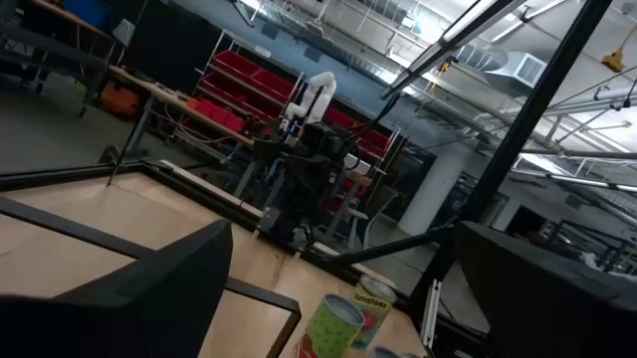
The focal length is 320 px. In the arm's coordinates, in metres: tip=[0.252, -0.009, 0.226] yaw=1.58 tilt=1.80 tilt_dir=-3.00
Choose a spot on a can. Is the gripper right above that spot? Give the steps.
Can: at (374, 296)
Going straight down, the gripper lands: below the picture
Gap right in the picture: about 0.162 m
Gap up in the picture: about 0.380 m
Picture right, in the arm's axes = (cos(yaw), sin(yaw)) = (cos(1.58), sin(1.58)) = (-0.009, 1.000)
Picture up, in the arm's axes = (-sin(yaw), cos(yaw)) = (-1.000, -0.009)
Move = gap right * picture right + gap up * picture up = 0.162 * (-0.009, 1.000) + 0.380 * (-1.000, -0.009) = (-0.381, 0.159) m
Target = tip + move = (0.252, -0.009) + (-0.381, 0.159) = (-0.129, 0.150) m
Distance to move = sqrt((-0.381)^2 + 0.159^2) = 0.413 m
Lined up (within 0.02 m)? 0.413 >= 0.02, so no
